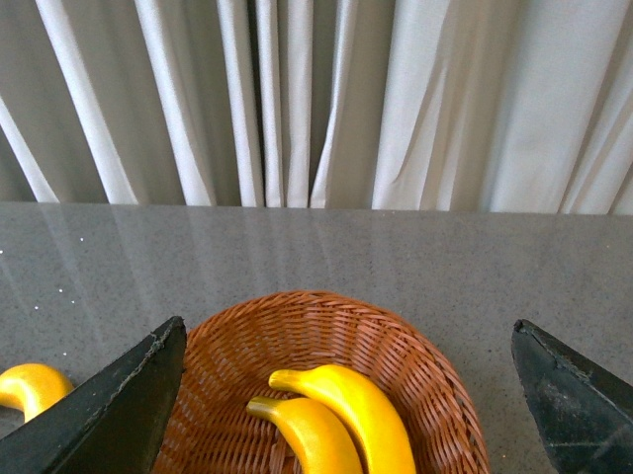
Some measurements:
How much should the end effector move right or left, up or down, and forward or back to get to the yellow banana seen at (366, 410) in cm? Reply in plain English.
The yellow banana seen at (366, 410) is 2.7 centimetres right, 17.1 centimetres down and 10.3 centimetres forward.
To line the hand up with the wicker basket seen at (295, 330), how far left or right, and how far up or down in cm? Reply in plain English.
Just 2.8 centimetres left and 18.3 centimetres down.
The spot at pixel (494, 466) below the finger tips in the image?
Yes.
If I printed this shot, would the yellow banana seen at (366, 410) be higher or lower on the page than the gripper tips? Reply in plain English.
In the shot, the yellow banana seen at (366, 410) appears lower than the gripper tips.
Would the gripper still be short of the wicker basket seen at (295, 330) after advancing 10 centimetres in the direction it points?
yes
